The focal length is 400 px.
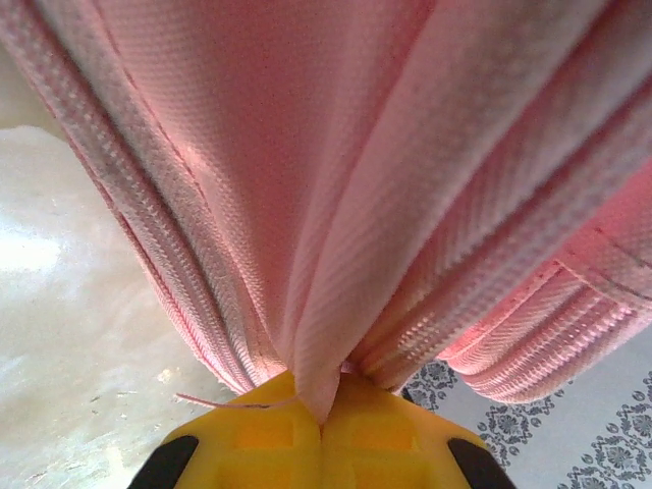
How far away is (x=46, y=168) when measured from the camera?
0.104m

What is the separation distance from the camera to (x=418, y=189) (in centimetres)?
6.4

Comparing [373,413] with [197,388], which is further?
[197,388]

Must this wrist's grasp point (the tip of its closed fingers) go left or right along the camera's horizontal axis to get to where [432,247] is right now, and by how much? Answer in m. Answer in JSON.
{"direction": "right", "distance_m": 0.019}

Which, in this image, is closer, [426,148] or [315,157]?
[426,148]

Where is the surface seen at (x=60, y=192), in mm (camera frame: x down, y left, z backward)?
(-16, 72, -111)

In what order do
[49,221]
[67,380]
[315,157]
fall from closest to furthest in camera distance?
[315,157]
[49,221]
[67,380]

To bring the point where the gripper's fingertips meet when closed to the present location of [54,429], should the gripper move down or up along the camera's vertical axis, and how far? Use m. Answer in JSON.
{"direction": "down", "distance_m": 0.038}

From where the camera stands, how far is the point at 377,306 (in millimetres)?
75

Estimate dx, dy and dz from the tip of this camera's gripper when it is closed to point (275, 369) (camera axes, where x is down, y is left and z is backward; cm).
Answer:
(0.0, 1.3, -1.9)

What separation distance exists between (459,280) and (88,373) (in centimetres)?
15.0

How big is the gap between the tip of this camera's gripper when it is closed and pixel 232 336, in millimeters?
34

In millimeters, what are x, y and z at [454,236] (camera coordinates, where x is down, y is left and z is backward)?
(-2, -23, -68)

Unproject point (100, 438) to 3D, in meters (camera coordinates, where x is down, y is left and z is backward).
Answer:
(0.088, 0.101, -0.184)

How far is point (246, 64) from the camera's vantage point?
83 mm

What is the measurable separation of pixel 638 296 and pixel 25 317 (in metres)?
0.159

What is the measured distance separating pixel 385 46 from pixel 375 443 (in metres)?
0.068

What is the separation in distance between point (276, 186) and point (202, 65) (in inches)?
1.15

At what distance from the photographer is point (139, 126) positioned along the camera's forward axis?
0.089 metres

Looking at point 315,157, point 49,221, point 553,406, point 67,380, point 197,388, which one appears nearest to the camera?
point 315,157

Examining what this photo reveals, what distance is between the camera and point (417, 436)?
6.5 cm

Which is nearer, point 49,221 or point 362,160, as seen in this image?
point 362,160

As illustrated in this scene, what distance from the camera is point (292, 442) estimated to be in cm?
6.6

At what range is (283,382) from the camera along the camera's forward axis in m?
0.083

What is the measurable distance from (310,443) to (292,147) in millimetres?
58

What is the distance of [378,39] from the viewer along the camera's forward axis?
65mm
